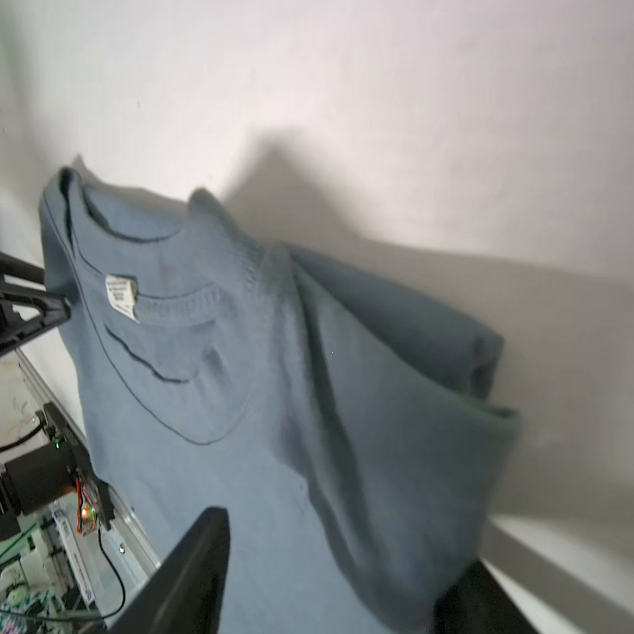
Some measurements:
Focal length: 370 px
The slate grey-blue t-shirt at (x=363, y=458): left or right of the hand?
Right, that's it.
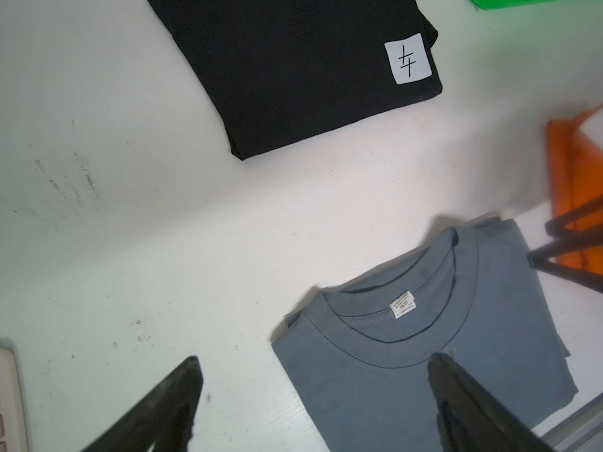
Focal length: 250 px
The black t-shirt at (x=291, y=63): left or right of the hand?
Left, that's it.
